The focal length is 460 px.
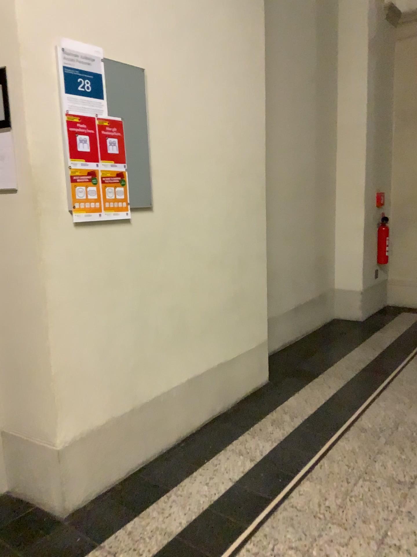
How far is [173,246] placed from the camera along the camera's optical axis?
7.65 feet

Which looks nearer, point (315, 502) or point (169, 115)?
point (315, 502)

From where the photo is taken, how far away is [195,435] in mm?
2484

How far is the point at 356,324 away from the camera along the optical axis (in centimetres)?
459

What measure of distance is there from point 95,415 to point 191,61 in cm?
177

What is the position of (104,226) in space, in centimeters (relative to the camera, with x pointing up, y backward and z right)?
(20, -196, -44)

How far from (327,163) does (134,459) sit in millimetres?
3284

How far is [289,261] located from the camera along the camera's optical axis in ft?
12.8

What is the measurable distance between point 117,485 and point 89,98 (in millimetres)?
1672

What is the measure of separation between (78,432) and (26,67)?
4.71ft

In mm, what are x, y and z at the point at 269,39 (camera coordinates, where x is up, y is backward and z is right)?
(1728, -3408, 458)

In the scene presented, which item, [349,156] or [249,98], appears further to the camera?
[349,156]

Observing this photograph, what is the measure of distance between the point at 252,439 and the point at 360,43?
3668 mm

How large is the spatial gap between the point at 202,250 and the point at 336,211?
7.77 feet

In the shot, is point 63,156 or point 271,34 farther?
point 271,34

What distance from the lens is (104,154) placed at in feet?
6.24

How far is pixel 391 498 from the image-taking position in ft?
6.26

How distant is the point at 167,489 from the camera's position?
2.01 meters

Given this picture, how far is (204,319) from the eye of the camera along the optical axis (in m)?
2.59

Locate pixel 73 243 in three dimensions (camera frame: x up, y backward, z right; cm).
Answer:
(11, -184, -53)

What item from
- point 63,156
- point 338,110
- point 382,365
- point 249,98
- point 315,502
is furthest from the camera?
point 338,110

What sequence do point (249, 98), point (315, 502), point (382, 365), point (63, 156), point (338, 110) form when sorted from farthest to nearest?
point (338, 110) > point (382, 365) > point (249, 98) > point (315, 502) > point (63, 156)

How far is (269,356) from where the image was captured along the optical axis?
3686mm
